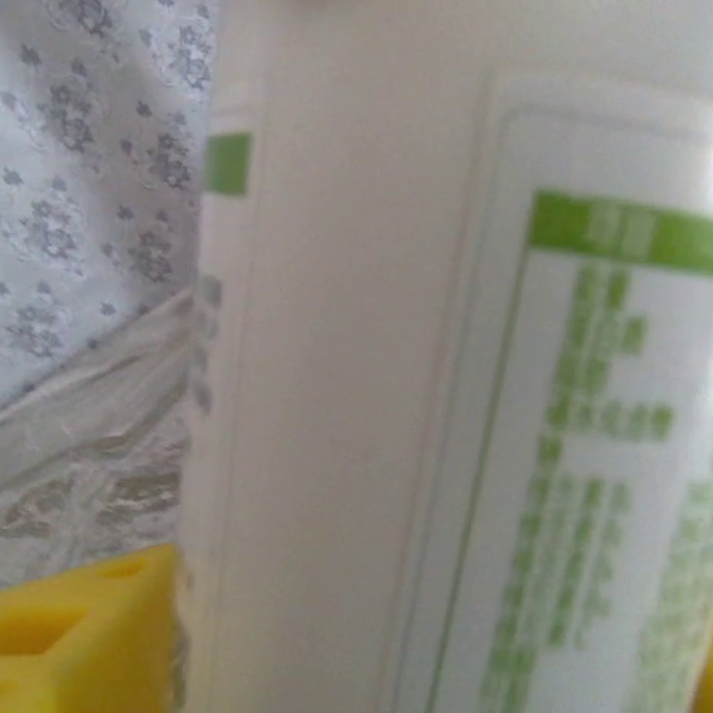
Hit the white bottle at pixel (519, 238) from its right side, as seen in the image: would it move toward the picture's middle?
Yes

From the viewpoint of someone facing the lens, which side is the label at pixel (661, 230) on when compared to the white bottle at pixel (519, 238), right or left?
Left

